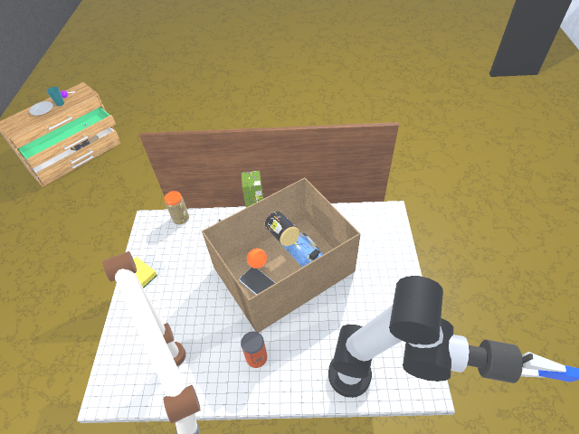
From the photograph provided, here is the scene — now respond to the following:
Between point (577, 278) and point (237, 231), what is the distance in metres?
2.012

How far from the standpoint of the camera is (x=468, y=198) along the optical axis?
2.732 meters

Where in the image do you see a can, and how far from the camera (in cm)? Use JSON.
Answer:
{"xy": [254, 349], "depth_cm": 117.9}

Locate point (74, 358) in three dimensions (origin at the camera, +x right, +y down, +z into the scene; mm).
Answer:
(-1109, 731, 2168)

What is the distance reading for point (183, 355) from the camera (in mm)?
1274

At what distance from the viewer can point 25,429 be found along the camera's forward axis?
1.960 m

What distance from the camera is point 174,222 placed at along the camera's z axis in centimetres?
163.0

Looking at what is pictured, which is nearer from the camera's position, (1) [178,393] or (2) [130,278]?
(1) [178,393]

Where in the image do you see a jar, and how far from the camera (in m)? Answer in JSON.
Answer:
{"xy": [176, 207], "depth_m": 1.553}

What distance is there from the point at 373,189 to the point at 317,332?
0.927 meters

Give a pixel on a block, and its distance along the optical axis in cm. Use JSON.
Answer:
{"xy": [565, 375], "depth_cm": 84.8}

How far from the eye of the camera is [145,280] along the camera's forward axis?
4.750 ft

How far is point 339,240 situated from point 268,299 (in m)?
0.358

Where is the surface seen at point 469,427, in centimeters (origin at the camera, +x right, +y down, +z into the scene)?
(81.0, 94.4, 188.5)

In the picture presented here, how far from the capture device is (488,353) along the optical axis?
861 mm

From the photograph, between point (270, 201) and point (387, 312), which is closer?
point (387, 312)

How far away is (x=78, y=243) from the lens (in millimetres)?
2639

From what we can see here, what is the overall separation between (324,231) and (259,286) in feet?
1.010

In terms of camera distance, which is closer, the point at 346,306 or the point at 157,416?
the point at 157,416

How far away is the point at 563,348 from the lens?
2.089 metres
